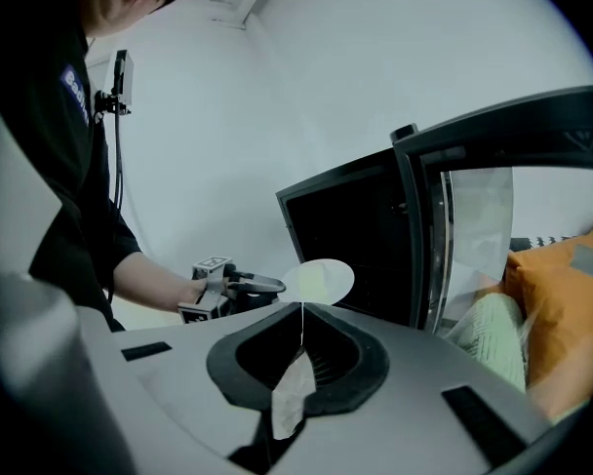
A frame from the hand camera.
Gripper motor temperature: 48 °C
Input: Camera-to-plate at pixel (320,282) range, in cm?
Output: around 25.7cm
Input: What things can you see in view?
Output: A person, another gripper, a pale disc, a dark open-fronted appliance, orange fabric
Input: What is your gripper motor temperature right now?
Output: My gripper motor temperature is 48 °C.
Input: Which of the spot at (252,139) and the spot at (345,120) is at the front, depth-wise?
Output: the spot at (345,120)
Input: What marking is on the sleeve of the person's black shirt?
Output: There is a blue or purple patch with white lettering on it.
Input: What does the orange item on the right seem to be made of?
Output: It seems to be made of fabric.
